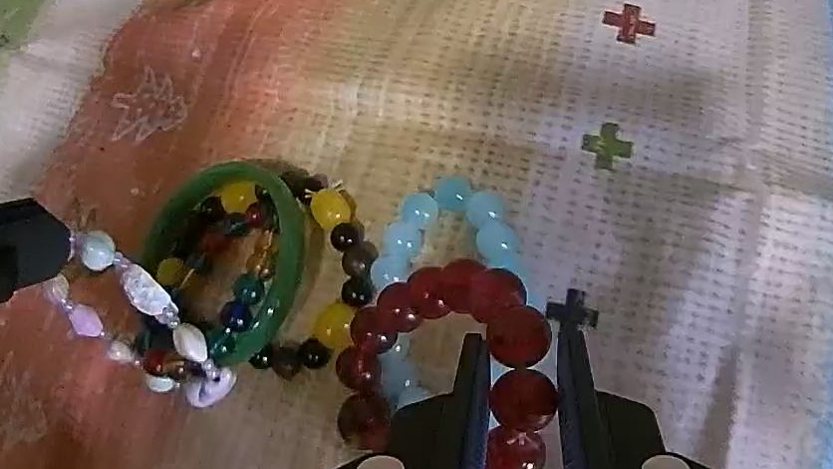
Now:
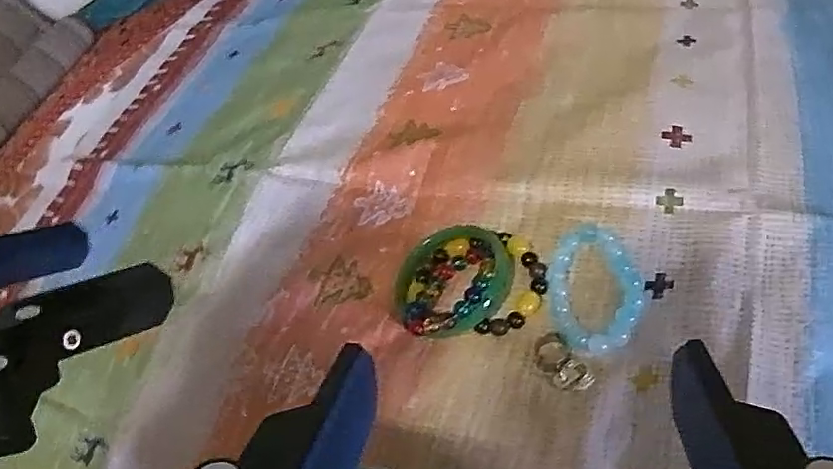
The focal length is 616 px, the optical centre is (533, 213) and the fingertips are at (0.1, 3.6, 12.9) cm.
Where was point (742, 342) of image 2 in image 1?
[713, 448]
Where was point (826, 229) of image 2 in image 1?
out of view
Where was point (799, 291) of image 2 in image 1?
[817, 355]
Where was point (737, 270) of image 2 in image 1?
[717, 305]
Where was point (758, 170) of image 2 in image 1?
[764, 106]
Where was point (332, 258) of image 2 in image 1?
[67, 201]
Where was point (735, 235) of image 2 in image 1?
[720, 234]
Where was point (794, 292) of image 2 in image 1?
[808, 356]
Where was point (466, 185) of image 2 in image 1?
[269, 79]
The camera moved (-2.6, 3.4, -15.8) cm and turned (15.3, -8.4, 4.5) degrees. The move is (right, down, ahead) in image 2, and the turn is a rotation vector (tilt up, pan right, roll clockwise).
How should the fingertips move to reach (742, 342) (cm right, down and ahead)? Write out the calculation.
Same point in image 1: (713, 448)
Lens distortion: noticeable, but triangulation still works here
Corrected for the turn = (713, 448) rotated by (-15.3, 8.4, -4.5) degrees = (885, 665)
Disparity in y = 665 − 342 = 323 px
Pixels from centre = 665 − 213 = 452 px
Depth = (focal length × move down − pixels from centre × move ahead) ÷ disparity = (616 × 3.4 − 452 × (-15.8)) ÷ 323 = (2094.4 − (-7141.6)) ÷ 323 = 9236 ÷ 323 = 28.6 cm
Right of the camera ≈ 10.3 cm
Down from the camera ≈ 6.4 cm
From the fingertips = (right, down, depth) − fingertips = (10.3, 6.4, 28.6) − (0.1, 3.6, 12.9) = (10.2, 2.8, 15.7) cm
Between the fingers? no
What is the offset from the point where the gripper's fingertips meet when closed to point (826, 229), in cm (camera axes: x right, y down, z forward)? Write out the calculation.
Same point in image 1: out of view, so can't triangulate
Depth by eye ≈ 31.2 cm
Right of the camera ≈ 16.1 cm
Down from the camera ≈ 0.9 cm
From the fingertips = (right, down, depth) − fingertips = (16.1, 0.9, 31.2) − (0.1, 3.6, 12.9) = (16.0, -2.7, 18.3) cm
Between the fingers? no
